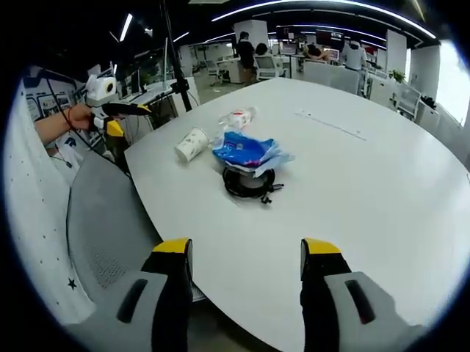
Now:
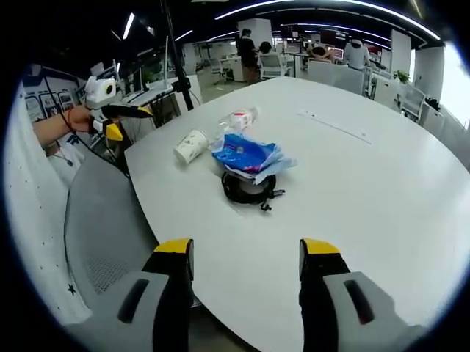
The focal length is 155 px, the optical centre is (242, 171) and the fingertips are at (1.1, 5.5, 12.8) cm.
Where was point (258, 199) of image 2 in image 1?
[258, 193]
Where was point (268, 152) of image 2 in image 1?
[266, 147]
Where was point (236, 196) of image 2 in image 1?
[237, 191]
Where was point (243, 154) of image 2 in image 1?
[243, 150]
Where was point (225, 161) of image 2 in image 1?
[225, 158]
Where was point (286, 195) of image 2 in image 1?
[285, 189]
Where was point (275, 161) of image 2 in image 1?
[273, 156]
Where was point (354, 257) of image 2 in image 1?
[354, 255]
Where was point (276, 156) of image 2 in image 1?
[275, 151]
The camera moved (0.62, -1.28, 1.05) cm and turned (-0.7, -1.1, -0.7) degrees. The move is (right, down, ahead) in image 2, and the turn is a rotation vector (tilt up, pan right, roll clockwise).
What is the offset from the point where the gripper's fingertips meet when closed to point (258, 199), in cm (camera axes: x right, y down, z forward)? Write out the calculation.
In image 1: (258, 193)
Lens distortion: small
Corrected for the turn = (258, 193) rotated by (0.7, 1.1, 0.7) degrees = (261, 191)
Parallax in y = 191 - 199 = -8 px, too small to triangulate
Estimated depth ≈ 27.5 cm
Right of the camera = (x - centre x) · depth / focal length = (258 - 242) · 27.5 / 155 = 2.8 cm
Down from the camera = (y - centre y) · depth / focal length = (199 - 171) · 27.5 / 155 = 5.0 cm
From the fingertips = (right, down, depth) - fingertips = (2.8, 5.0, 27.5) - (1.1, 5.5, 12.8) = (1.7, -0.5, 14.7) cm
Would the fingertips close on that exact spot? no
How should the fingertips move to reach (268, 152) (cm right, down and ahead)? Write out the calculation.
In image 1: (266, 147)
Lens distortion: small
Corrected for the turn = (266, 147) rotated by (0.7, 1.1, 0.7) degrees = (269, 145)
Parallax in y = 145 - 152 = -7 px, too small to triangulate
Estimated depth ≈ 29.1 cm
Right of the camera = (x - centre x) · depth / focal length = (268 - 242) · 29.1 / 155 = 4.9 cm
Down from the camera = (y - centre y) · depth / focal length = (152 - 171) · 29.1 / 155 = -3.6 cm
From the fingertips = (right, down, depth) - fingertips = (4.9, -3.6, 29.1) - (1.1, 5.5, 12.8) = (3.8, -9.1, 16.3) cm
Would the fingertips close on that exact spot? no
